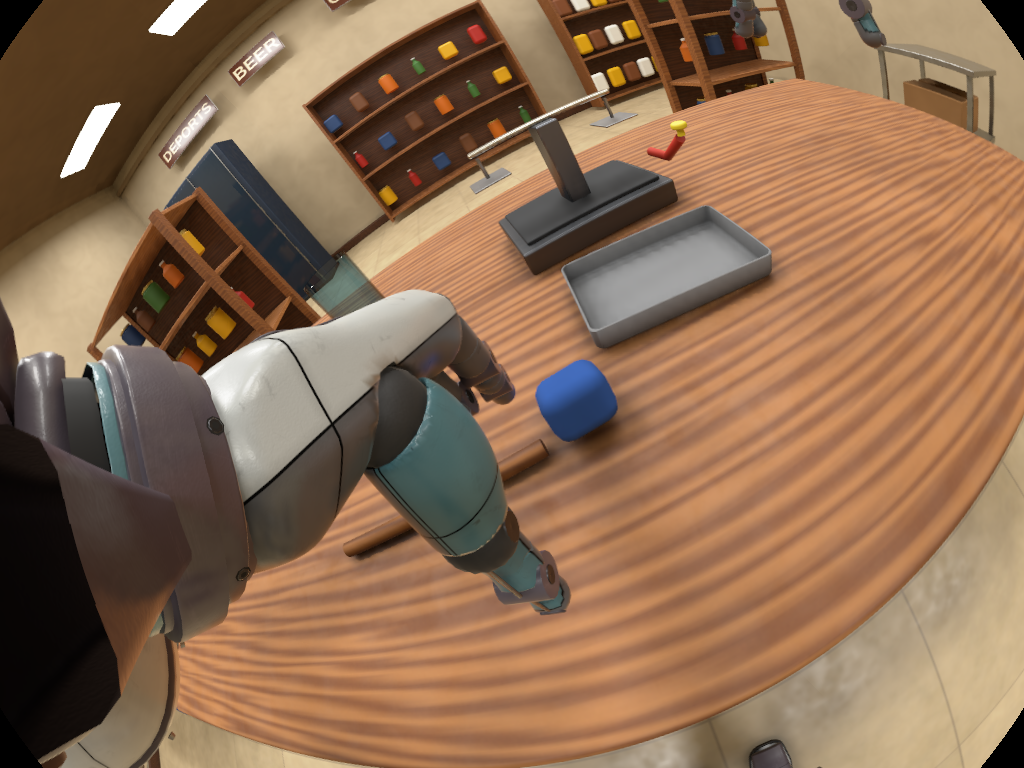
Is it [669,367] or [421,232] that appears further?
[421,232]

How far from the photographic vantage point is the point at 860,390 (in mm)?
203

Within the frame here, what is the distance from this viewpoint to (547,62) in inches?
154.26

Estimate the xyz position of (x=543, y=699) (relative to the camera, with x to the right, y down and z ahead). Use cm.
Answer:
(2.2, 22.5, 19.1)

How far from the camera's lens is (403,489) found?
0.096m

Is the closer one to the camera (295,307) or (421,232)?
(295,307)

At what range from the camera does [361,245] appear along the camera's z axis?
488.2cm

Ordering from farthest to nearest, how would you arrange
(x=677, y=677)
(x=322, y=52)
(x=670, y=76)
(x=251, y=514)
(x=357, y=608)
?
1. (x=322, y=52)
2. (x=670, y=76)
3. (x=357, y=608)
4. (x=677, y=677)
5. (x=251, y=514)

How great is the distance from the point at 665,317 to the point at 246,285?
113.40 inches

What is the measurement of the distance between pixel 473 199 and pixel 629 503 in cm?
390.6

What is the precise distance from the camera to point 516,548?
125 millimetres

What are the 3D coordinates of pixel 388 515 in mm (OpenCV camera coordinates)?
(-136, 144, 368)

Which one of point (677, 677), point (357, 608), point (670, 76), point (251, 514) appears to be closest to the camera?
point (251, 514)

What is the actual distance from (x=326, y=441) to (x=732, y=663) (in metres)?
0.257

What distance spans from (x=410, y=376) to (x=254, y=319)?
2328mm

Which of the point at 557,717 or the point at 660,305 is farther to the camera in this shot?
the point at 660,305

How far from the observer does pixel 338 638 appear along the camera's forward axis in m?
0.292

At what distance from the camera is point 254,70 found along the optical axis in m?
2.732

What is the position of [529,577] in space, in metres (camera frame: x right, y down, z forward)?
(0.007, 0.078, 0.134)

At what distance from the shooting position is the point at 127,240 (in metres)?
3.144

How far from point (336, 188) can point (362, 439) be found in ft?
19.526

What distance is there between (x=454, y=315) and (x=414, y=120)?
5.083m

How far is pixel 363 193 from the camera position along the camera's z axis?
15.460 ft
